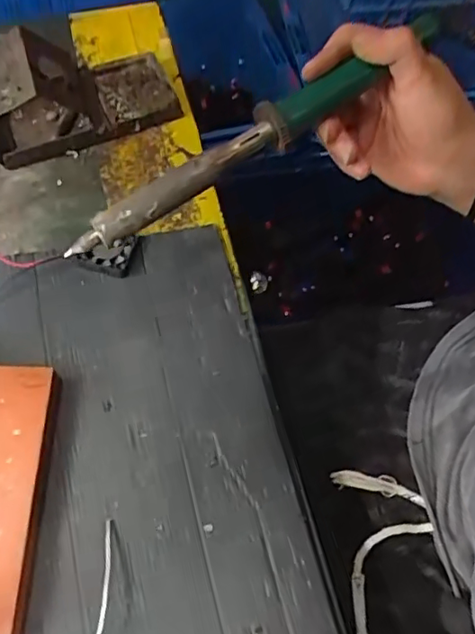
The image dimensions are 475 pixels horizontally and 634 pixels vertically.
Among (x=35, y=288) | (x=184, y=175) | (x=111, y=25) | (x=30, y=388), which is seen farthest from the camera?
(x=111, y=25)

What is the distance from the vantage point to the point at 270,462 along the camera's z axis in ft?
1.291

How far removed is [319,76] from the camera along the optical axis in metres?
0.356

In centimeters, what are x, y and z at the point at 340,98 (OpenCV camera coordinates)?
(6.4, -13.6, 36.6)

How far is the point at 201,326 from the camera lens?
1.413ft

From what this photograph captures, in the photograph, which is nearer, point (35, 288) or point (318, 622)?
point (318, 622)

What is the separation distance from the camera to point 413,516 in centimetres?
47.5

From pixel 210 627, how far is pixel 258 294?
86.9cm

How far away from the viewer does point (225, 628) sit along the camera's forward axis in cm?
34.8

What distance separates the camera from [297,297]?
1.230m

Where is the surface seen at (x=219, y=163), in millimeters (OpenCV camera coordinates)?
(-11, -91, 347)

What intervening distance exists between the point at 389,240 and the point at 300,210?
0.207 metres

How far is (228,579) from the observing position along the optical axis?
359 millimetres

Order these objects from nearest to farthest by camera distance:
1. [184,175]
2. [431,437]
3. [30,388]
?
1. [184,175]
2. [30,388]
3. [431,437]

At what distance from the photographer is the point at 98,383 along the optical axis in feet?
1.363

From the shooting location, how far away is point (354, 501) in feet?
1.564

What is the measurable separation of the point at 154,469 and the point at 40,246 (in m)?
0.204

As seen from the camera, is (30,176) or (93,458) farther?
(30,176)

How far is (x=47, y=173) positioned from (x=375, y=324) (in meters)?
0.345

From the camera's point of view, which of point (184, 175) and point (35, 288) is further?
point (35, 288)

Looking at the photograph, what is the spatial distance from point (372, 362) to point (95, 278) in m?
0.275

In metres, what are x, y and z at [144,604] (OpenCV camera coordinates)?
(-0.057, 0.177, 0.350)

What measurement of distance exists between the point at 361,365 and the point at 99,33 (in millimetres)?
415
